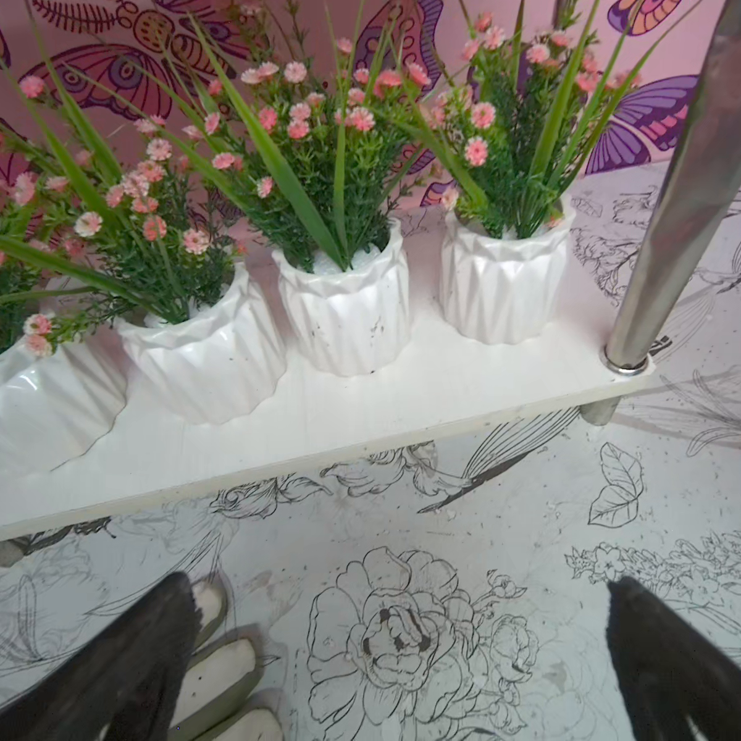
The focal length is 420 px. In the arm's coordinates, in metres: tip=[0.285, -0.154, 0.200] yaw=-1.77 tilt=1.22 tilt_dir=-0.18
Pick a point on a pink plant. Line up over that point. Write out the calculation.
Pink plant: pixel (478, 147)
Where the gripper would land: (424, 702)
Gap right in the image: about 0.034 m
Gap up in the image: about 0.161 m
Image right, in the arm's axes = (cos(yaw), sin(yaw)) = (cos(-1.77), sin(-1.77)) = (-0.198, -0.980)
Image up, in the arm's axes = (-sin(yaw), cos(yaw)) = (0.980, -0.198)
Move = gap right * image right + gap up * image up = 0.034 * (-0.198, -0.980) + 0.161 * (0.980, -0.198) = (0.151, -0.065) m
Goal = tip + move = (0.285, -0.154) + (0.151, -0.065) = (0.436, -0.219) m
Distance to move = sqrt(0.151^2 + (-0.065)^2) = 0.164 m
Already lined up (within 0.02 m)? 0.164 >= 0.02, so no
